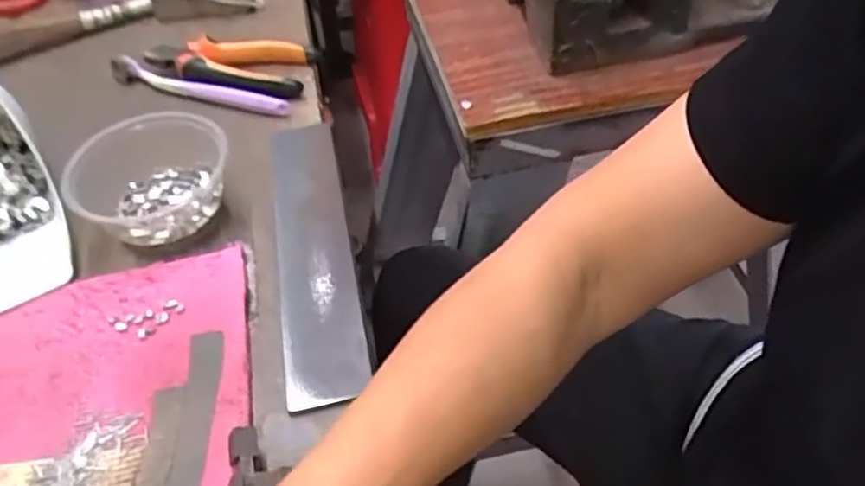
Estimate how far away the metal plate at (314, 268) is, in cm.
46.7
